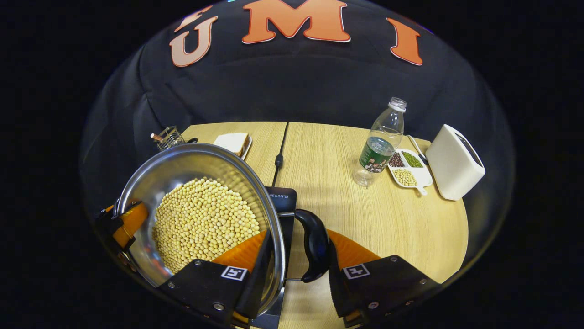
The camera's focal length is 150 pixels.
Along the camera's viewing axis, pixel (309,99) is 477 millimeters out.
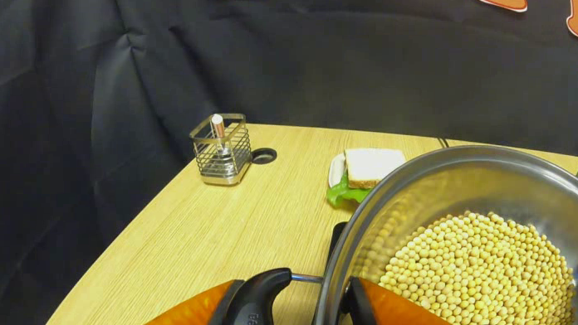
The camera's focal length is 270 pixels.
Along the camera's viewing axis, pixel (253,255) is 313 millimeters out.
